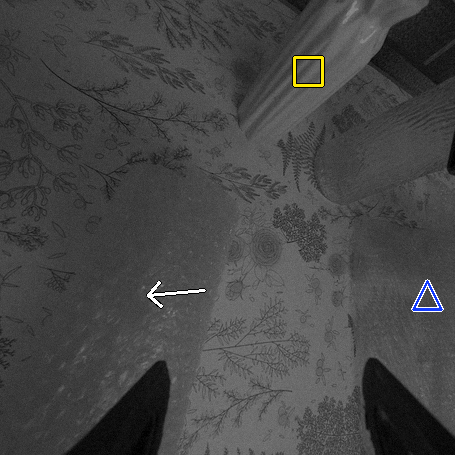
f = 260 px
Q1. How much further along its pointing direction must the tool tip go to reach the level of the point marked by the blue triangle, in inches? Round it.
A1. 10

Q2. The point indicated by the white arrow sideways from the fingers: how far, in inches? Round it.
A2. left: 3

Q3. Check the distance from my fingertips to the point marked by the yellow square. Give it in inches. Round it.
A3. 8

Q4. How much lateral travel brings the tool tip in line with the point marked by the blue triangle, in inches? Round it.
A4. right: 10

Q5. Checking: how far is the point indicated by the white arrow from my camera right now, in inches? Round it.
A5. 6

